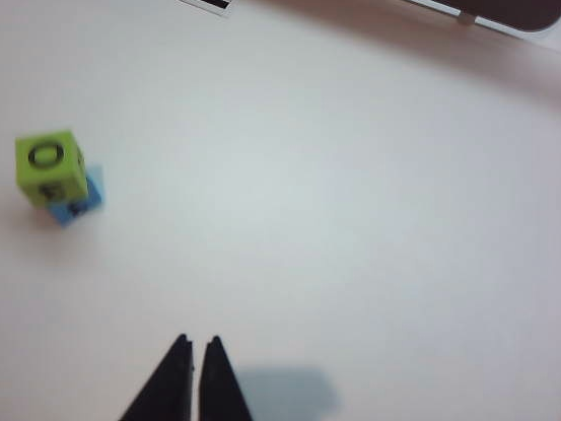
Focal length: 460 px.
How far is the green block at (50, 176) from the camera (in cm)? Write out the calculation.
Real span ≈ 6.5 cm
Opposite edges: (44, 134), (55, 203)
Span in the image = √((55 - 44)² + (203 - 134)²) = 70 px
Distance from the camera = focal length × real span / span in the image = 460 × 6.5 / 70 = 42.7 cm
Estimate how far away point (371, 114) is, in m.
0.575
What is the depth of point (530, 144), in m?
0.562
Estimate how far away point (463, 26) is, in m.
0.651
